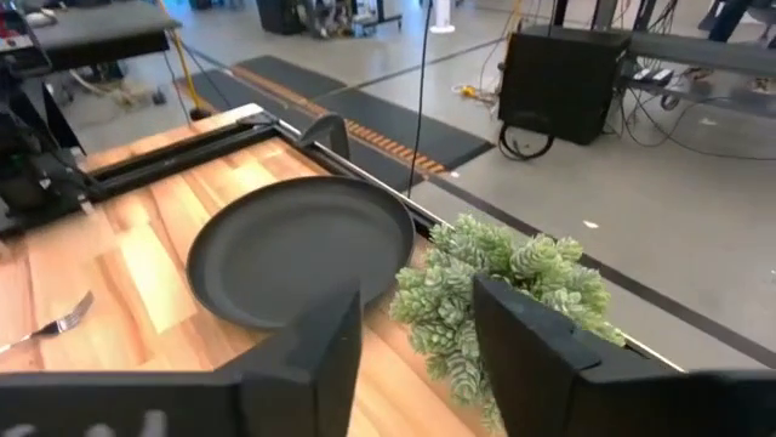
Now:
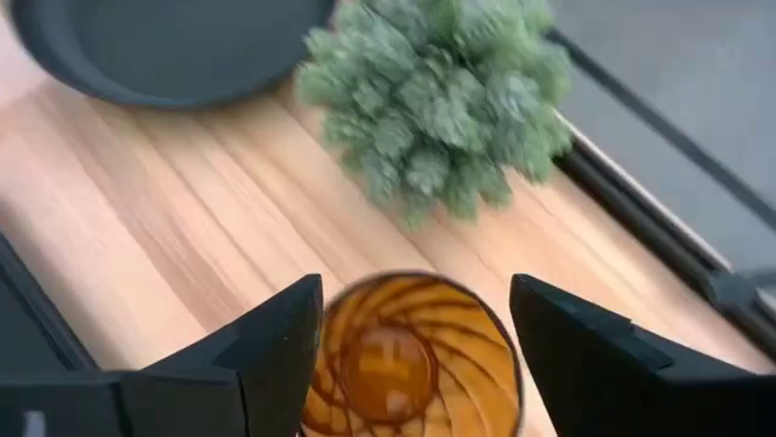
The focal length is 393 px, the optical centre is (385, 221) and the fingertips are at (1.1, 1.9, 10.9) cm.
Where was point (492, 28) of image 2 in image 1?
[537, 259]
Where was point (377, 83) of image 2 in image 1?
[456, 301]
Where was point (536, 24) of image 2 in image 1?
[571, 256]
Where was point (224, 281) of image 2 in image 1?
out of view
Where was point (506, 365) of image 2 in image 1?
out of view
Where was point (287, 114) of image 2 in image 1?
[375, 335]
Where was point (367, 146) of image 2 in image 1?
[452, 351]
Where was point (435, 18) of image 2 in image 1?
[496, 256]
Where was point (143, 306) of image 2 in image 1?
out of view
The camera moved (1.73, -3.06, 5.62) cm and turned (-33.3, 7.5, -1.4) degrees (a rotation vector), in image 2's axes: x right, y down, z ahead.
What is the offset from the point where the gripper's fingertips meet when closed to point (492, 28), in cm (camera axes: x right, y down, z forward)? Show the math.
In image 1: (537, 259)
Lens distortion: small
Corrected for the turn = (537, 259) rotated by (33.3, -7.5, 1.4) degrees = (495, 21)
Disparity in y = 21 − 28 = -7 px, too small to triangulate
Depth by eye ≈ 17.9 cm
Right of the camera = (x − centre x) × depth ÷ focal length = (492 − 385) × 17.9 ÷ 393 = 4.9 cm
Down from the camera = (y − centre y) × depth ÷ focal length = (28 − 221) × 17.9 ÷ 393 = -8.8 cm
Offset = (right, down, depth) − fingertips = (4.9, -8.8, 17.9) − (1.1, 1.9, 10.9) = (3.8, -10.7, 7.0) cm
Would closing now pinch that exact spot? no
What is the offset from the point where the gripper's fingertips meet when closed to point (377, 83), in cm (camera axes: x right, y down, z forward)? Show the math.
In image 1: (456, 301)
Lens distortion: small
Corrected for the turn = (456, 301) rotated by (33.3, -7.5, 1.4) degrees = (406, 65)
Disparity in x = 406 − 377 = 29 px
Pixels from centre = 406 − 385 = 21 px
Depth = (focal length × move right − pixels from centre × move ahead) ÷ disparity = (393 × 1.73 − 21 × 5.62) ÷ 29 = (679.89 − 118.02) ÷ 29 = 561.87 ÷ 29 = 19.4 cm
Right of the camera = (x − centre x) × depth ÷ focal length = (377 − 385) × 19.4 ÷ 393 = -0.4 cm
Down from the camera = (y − centre y) × depth ÷ focal length = (83 − 221) × 19.4 ÷ 393 = -6.8 cm
Offset = (right, down, depth) − fingertips = (-0.4, -6.8, 19.4) − (1.1, 1.9, 10.9) = (-1.5, -8.7, 8.5) cm
Would closing now pinch that exact spot? no
